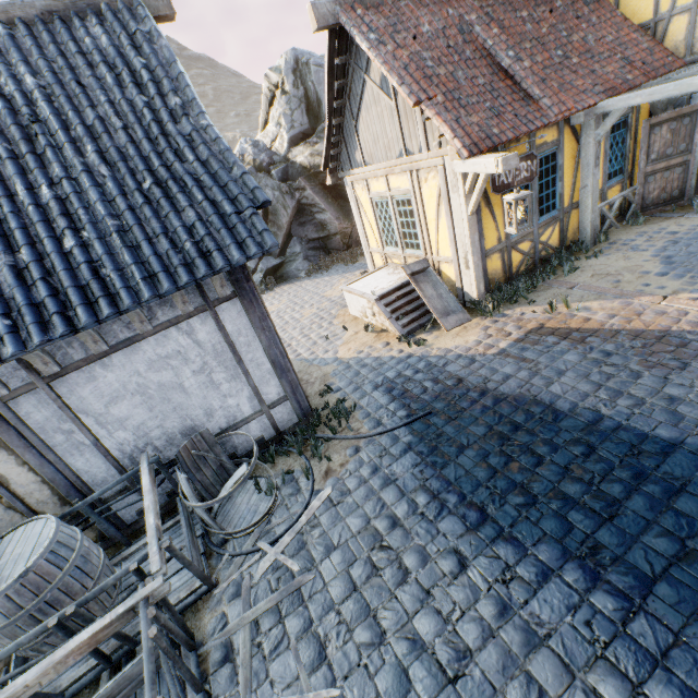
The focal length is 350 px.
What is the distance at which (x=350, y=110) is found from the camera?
25.5 ft

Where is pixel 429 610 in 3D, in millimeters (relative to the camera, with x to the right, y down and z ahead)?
(714, 2327, 3109)

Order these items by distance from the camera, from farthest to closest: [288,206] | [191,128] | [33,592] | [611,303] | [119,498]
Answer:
[288,206] → [611,303] → [119,498] → [191,128] → [33,592]

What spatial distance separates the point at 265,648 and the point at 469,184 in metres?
6.82

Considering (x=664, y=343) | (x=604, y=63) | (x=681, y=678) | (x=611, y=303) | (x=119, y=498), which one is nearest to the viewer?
(x=681, y=678)

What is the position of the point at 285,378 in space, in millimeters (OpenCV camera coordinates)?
(-978, 460, 5348)

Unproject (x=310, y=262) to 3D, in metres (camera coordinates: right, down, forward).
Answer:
(-1.52, -3.40, 13.69)

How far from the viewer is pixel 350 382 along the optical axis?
255 inches

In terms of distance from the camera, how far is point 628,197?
8531 mm

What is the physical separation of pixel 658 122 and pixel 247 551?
11608 millimetres

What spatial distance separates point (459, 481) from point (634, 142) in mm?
9422

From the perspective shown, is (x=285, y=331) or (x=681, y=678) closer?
(x=681, y=678)

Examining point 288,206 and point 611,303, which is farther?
point 288,206

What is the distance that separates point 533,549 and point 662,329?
4.14 meters

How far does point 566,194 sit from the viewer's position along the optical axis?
7.70m

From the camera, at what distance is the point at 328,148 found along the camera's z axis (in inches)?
342

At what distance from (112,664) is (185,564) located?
1.20 meters

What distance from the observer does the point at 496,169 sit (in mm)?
4930

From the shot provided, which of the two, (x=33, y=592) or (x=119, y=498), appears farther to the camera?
(x=119, y=498)

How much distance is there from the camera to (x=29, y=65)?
3871 mm

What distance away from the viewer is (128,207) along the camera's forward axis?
3.58 meters

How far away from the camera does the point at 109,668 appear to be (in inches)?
135

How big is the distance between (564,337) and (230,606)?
596 centimetres
